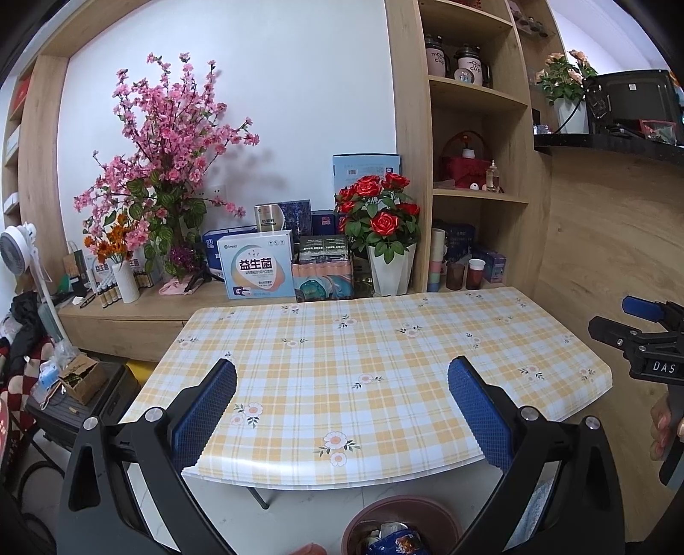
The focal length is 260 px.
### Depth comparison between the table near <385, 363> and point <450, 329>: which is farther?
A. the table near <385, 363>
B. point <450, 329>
B

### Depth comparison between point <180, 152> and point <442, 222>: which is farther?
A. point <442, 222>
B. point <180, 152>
A

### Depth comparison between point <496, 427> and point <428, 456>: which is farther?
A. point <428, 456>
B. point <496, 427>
A

